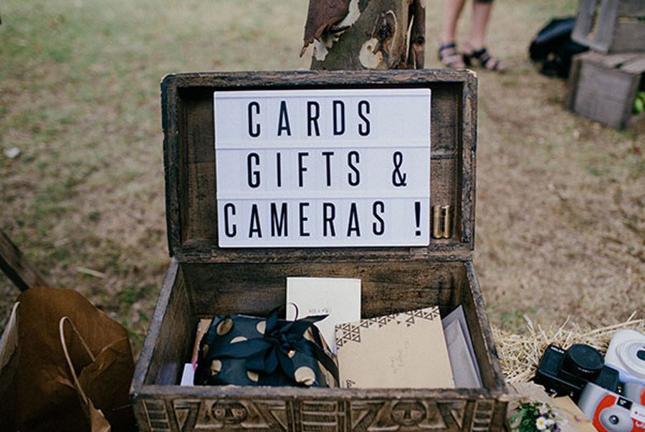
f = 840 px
Can you see whether the black sandal seen at (x=482, y=60) or the fabric bow seen at (x=281, y=346) is farther from the camera?
black sandal
Exceeds 3 cm in width: the camera lens seen at (x=583, y=362)?
Yes
From where this photo was taken, how far away is the kraft paper card seen at (x=395, y=351) in centimeters?
113.3
What's the biggest dimension of the kraft paper card seen at (x=395, y=351) in centimeters?
14.5
